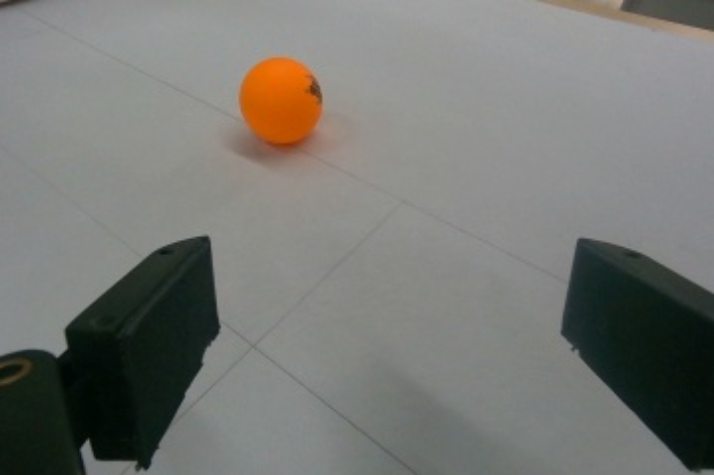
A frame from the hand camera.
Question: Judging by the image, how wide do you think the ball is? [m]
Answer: 0.038m

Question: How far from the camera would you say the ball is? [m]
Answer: 0.196m

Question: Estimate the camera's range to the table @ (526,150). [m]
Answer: 0.225m

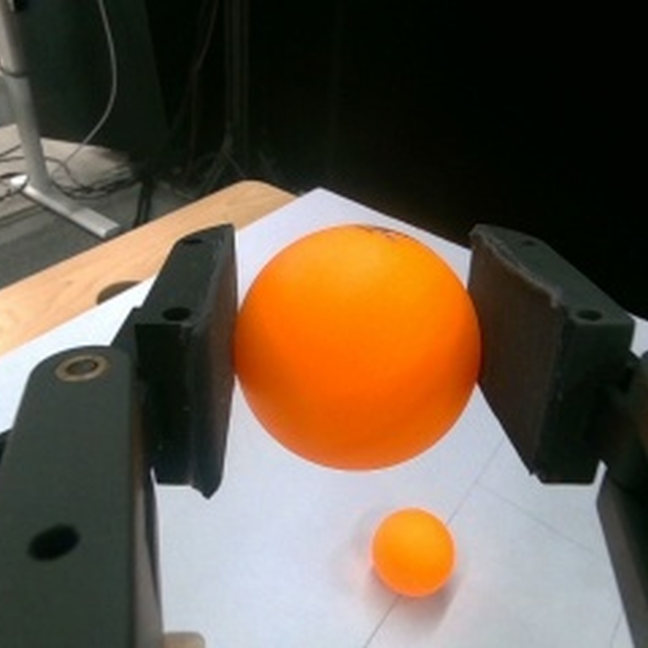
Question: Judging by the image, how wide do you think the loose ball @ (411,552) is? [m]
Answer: 0.039m

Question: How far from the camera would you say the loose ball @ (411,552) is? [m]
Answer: 0.271m

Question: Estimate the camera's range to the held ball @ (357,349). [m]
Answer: 0.090m

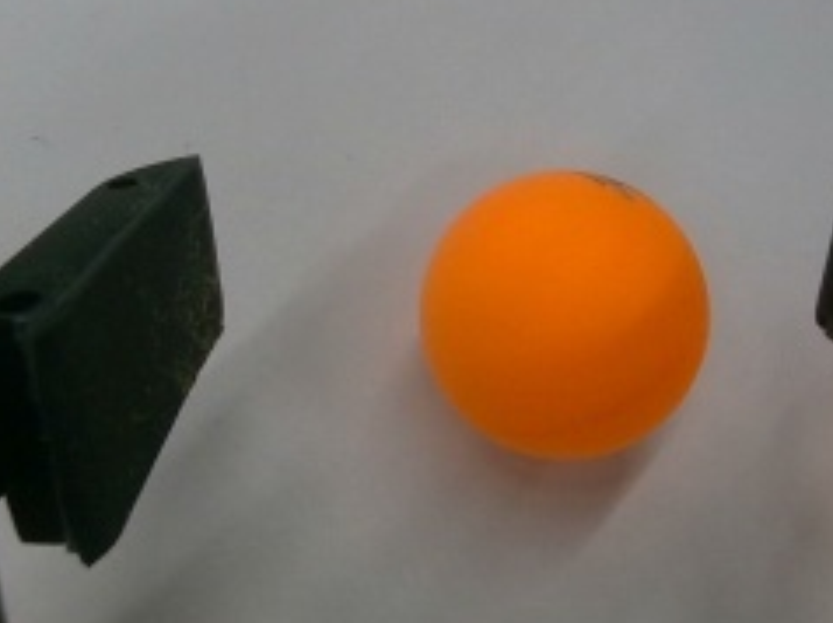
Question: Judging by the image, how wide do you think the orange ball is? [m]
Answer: 0.037m

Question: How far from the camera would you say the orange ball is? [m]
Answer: 0.089m

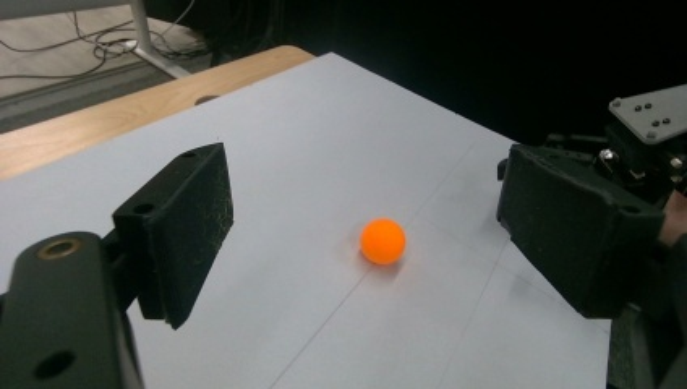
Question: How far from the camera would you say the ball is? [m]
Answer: 0.296m

